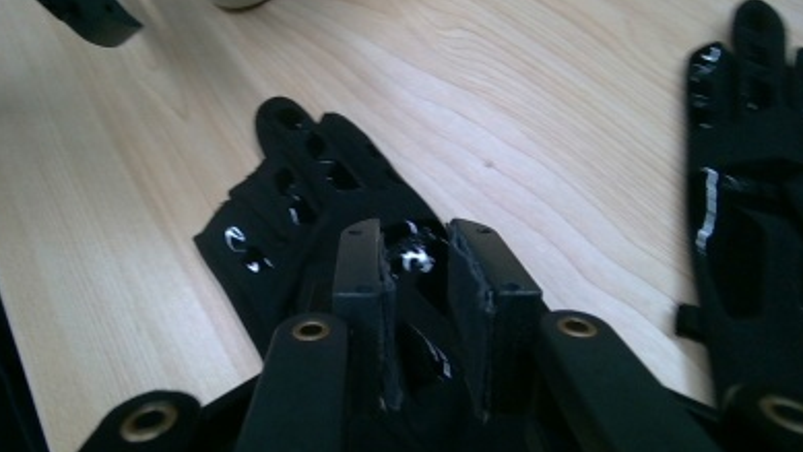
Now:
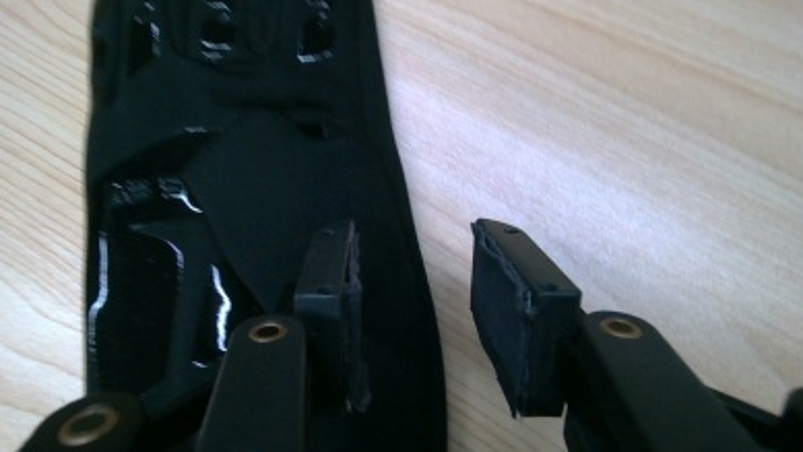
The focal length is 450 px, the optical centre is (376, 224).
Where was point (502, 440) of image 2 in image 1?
out of view
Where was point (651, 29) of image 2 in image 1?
out of view
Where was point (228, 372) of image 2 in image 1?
on the gripper
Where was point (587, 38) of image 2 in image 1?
out of view
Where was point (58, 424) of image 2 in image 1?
on the gripper
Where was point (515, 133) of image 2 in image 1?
out of view
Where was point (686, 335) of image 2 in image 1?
out of view
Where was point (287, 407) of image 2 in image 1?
on the gripper
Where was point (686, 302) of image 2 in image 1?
out of view
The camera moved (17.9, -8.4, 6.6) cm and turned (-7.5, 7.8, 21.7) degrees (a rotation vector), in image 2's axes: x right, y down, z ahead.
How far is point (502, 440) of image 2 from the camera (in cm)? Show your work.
Same point in image 1: out of view, so can't triangulate
Depth by eye ≈ 11.9 cm
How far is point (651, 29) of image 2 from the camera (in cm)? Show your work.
Same point in image 1: out of view, so can't triangulate
Depth by eye ≈ 14.2 cm
